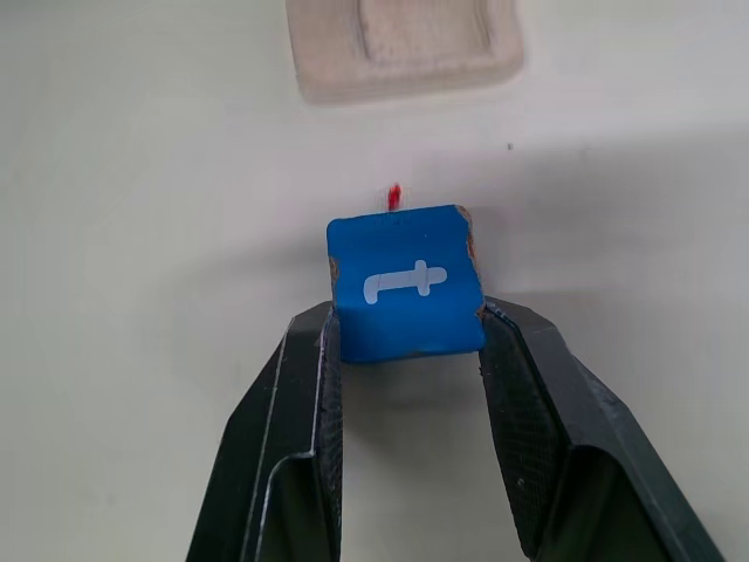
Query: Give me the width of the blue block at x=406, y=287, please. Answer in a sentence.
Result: I'd put it at 1.2 in.
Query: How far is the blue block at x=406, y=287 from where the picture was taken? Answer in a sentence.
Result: The blue block at x=406, y=287 sits about 3.7 in away.
